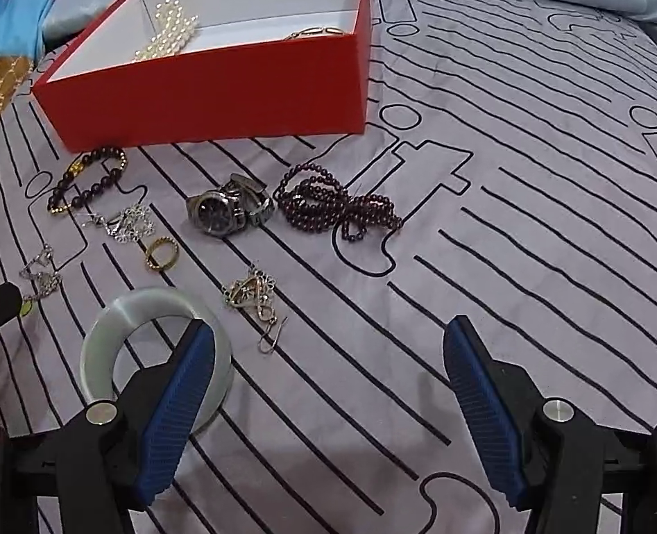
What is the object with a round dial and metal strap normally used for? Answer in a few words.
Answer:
Telling the time
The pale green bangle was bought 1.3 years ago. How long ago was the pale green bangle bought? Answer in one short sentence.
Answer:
The pale green bangle was bought 1.3 years ago.
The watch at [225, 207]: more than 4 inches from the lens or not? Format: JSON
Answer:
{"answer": true}
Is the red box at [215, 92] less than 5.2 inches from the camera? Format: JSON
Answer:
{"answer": false}
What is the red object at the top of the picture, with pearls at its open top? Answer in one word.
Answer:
Box
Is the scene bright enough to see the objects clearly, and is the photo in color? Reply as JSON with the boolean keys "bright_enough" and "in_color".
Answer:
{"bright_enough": true, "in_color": true}
